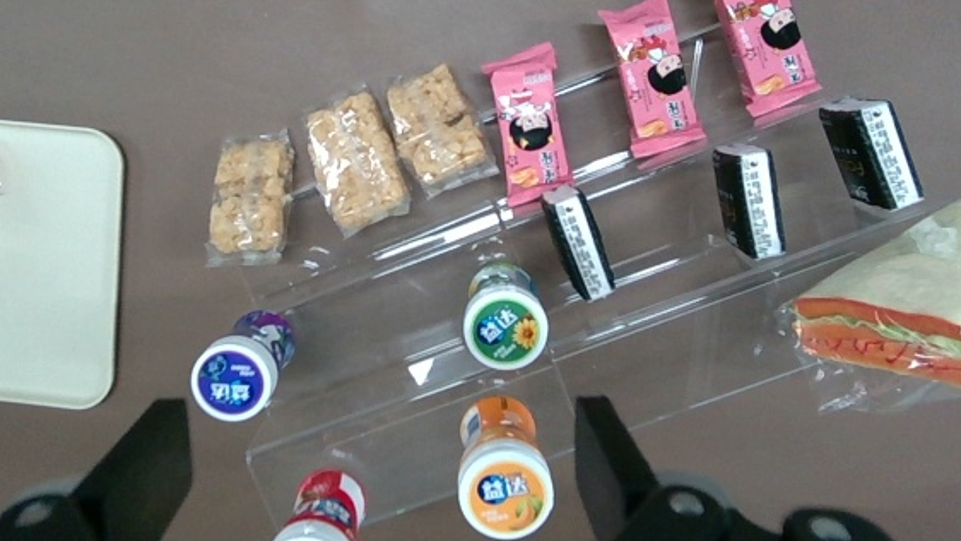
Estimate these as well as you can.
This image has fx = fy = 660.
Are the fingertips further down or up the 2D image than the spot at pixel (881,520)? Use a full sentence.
In the 2D image, the fingertips appear further up.
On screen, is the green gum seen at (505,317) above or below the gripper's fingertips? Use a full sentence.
In the photo, the green gum seen at (505,317) is above the gripper's fingertips.
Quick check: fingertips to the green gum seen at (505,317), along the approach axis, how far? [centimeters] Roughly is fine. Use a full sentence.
For the fingertips to be even with the green gum seen at (505,317), the arm must advance 27 centimeters.
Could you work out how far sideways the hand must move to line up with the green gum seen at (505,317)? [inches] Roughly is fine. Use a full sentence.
The left-right offset of the green gum seen at (505,317) with respect to the end effector is 2 inches right.
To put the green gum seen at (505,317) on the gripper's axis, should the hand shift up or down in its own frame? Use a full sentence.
In the gripper's frame, pointing straight at the green gum seen at (505,317) requires the gripper to move down.
